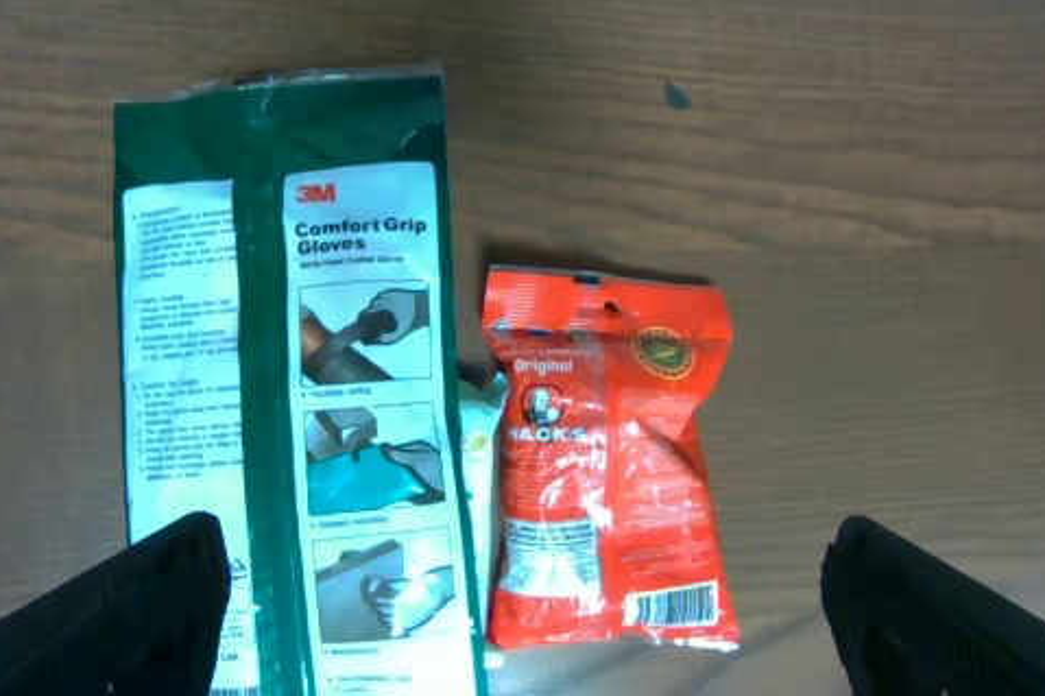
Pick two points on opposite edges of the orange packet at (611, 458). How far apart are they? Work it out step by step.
True size ≈ 15.3 cm
Endpoints: (607, 275), (615, 635)
Size in the image = √((615 - 607)² + (635 - 275)²) = 360 px
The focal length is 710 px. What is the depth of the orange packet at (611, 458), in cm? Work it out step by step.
Distance from the camera = focal length · true size / size in the image = 710 · 15.3 / 360 = 30.2 cm
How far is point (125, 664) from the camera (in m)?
0.077
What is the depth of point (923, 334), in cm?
36.9
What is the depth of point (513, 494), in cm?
29.0
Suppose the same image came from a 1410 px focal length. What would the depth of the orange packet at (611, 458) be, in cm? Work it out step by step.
Distance from the camera = focal length · true size / size in the image = 1410 · 15.3 / 360 = 59.9 cm
